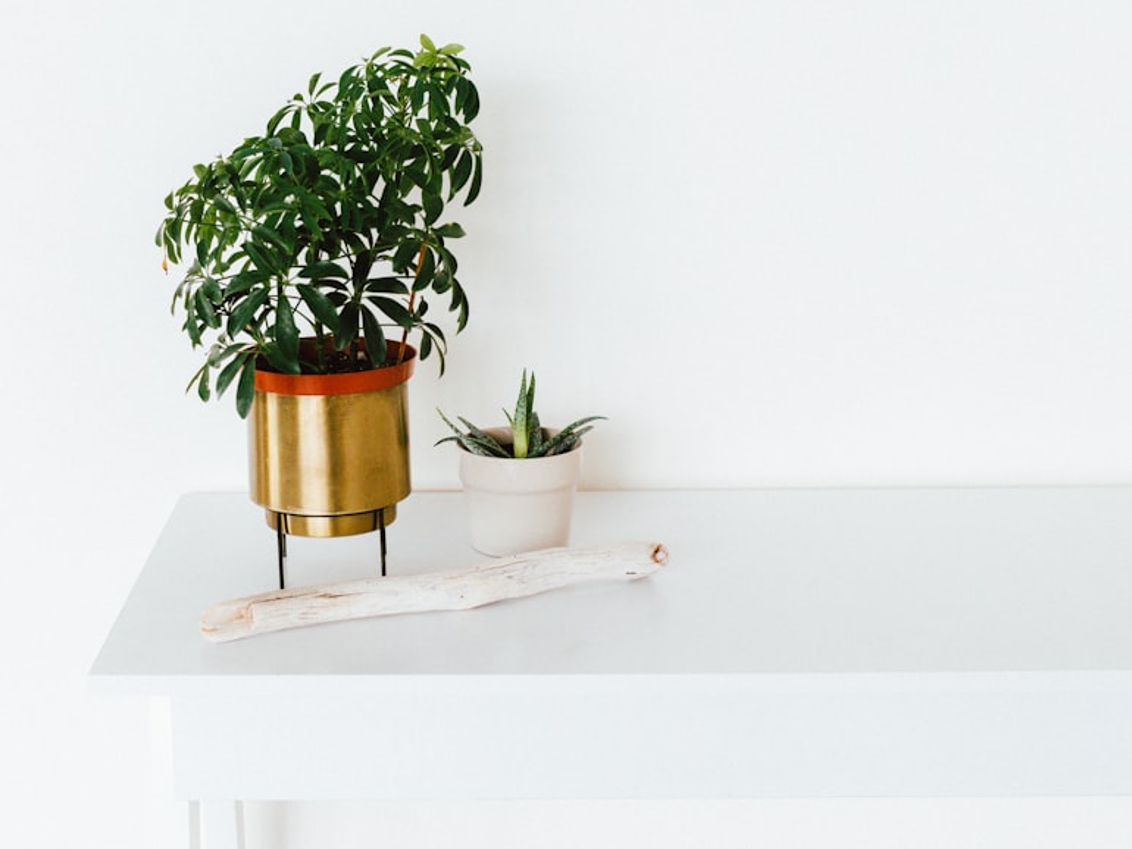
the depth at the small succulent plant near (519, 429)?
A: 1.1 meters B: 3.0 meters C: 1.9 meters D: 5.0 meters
C: 1.9 meters
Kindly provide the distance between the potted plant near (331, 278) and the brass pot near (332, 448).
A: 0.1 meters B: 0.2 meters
B: 0.2 meters
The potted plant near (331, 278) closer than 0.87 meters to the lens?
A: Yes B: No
B: No
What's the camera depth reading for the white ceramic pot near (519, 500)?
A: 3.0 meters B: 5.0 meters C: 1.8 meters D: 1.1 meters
C: 1.8 meters
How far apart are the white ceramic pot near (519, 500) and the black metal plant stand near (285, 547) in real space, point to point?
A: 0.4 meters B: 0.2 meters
B: 0.2 meters
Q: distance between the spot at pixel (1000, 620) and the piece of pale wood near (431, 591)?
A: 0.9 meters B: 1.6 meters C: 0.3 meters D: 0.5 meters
D: 0.5 meters
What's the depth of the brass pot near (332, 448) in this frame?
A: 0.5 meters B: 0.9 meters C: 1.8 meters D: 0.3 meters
C: 1.8 meters
